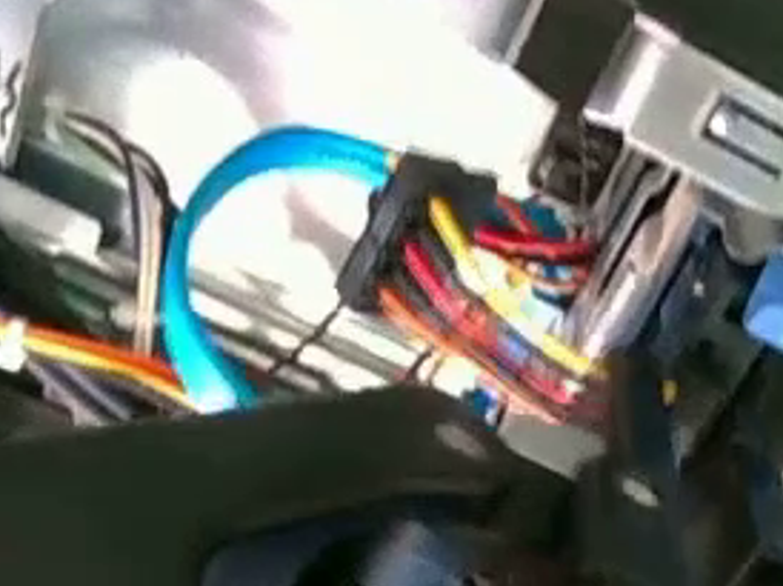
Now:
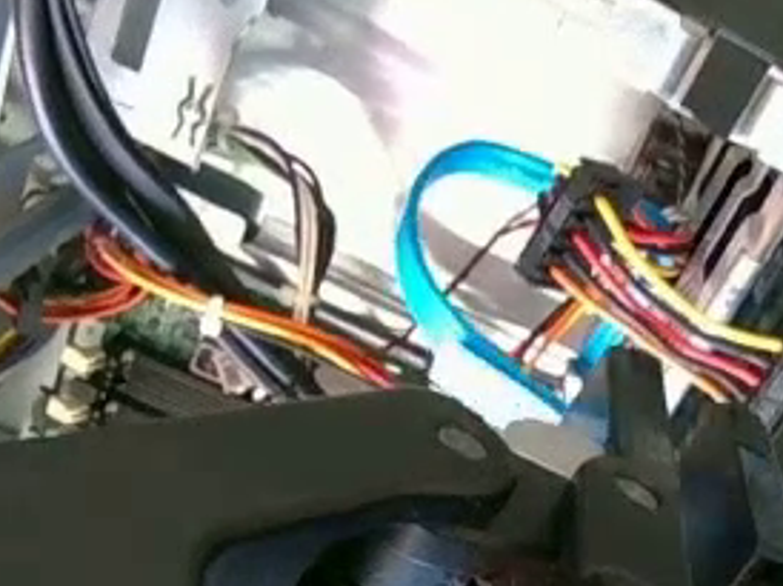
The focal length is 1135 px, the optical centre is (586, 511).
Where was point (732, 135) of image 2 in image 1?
[589, 110]
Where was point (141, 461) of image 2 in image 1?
on the gripper
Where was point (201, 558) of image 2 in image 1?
on the gripper
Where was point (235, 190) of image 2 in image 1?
[89, 188]
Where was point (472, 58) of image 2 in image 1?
[357, 32]
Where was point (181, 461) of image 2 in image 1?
on the gripper
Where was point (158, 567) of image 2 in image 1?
on the gripper
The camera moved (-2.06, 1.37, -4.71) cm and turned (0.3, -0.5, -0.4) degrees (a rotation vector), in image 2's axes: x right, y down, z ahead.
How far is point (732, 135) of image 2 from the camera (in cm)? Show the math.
In image 1: (589, 110)
Lens distortion: small
Without the rotation = (589, 110) rotated by (-0.3, 0.5, 0.4) degrees = (602, 117)
Parallax in x = 602 - 732 = -130 px
Pixels from centre = 602 - 586 = 16 px
Depth = (focal length × move right - pixels from centre × move ahead) / parallax = (1135 × (-2.06) - 16 × (-4.71)) / (-130) = (-2338.1 - (-75.36)) / (-130) = -2262.74 / (-130) = 17.4 cm
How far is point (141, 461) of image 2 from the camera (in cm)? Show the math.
In image 1: it moves with the camera, so can't triangulate
Estimated depth ≈ 8.9 cm
